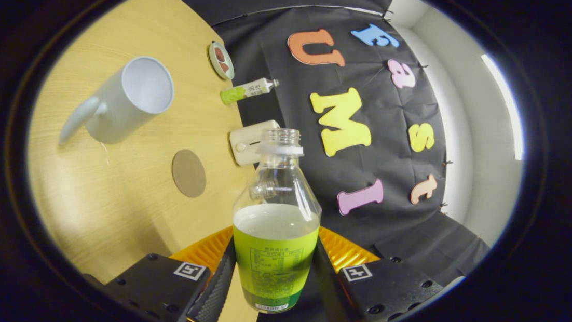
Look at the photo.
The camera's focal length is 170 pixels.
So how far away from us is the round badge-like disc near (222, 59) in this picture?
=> Maybe 0.53 metres.
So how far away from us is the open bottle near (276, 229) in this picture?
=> 0.09 metres from the camera.
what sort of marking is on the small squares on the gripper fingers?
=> black and white tag patterns
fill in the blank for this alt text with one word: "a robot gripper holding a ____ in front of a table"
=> bottle
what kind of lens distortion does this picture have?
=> strong fisheye, with dark corners
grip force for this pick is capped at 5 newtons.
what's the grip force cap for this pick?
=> the grip force is capped at 5 newtons.
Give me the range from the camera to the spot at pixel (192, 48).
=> 0.37 metres, roughly.
